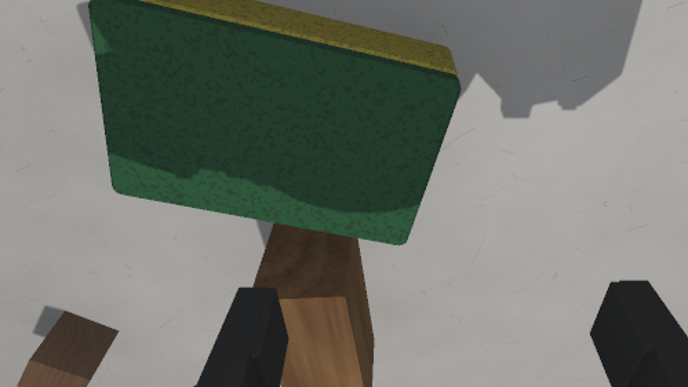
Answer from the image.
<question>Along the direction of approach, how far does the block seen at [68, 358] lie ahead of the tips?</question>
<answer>2.0 in</answer>
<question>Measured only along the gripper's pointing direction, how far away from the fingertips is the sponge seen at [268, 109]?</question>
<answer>1.8 in</answer>
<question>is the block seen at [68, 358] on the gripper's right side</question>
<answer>no</answer>
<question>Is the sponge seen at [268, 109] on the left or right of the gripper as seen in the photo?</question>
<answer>left</answer>
